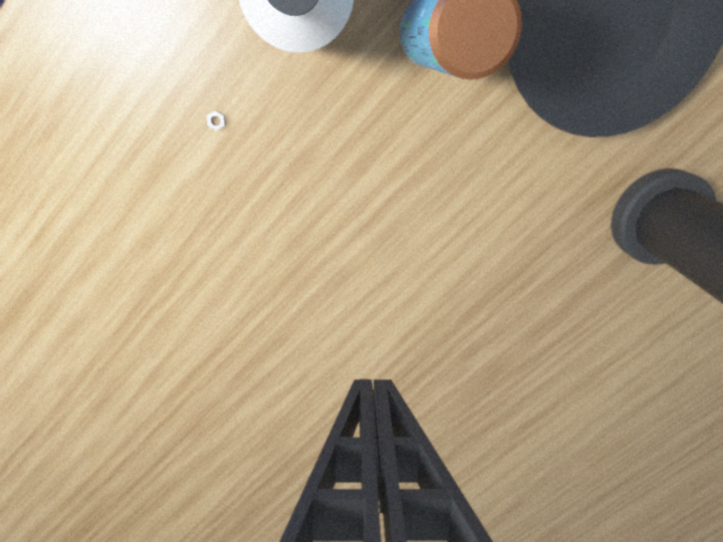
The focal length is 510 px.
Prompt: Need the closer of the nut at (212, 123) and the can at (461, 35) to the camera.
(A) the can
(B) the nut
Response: A

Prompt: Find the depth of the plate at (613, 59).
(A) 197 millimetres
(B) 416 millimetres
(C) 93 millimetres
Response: B

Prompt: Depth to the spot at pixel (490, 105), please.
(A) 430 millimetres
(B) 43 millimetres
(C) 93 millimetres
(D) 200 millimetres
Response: A

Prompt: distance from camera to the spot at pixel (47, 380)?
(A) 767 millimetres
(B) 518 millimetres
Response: B

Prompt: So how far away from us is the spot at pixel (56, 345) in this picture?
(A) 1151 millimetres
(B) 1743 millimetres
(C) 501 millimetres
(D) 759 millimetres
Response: C

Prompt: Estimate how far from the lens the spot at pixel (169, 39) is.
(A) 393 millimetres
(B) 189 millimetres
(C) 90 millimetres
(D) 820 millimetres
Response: A

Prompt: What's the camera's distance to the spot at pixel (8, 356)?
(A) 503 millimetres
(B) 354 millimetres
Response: A

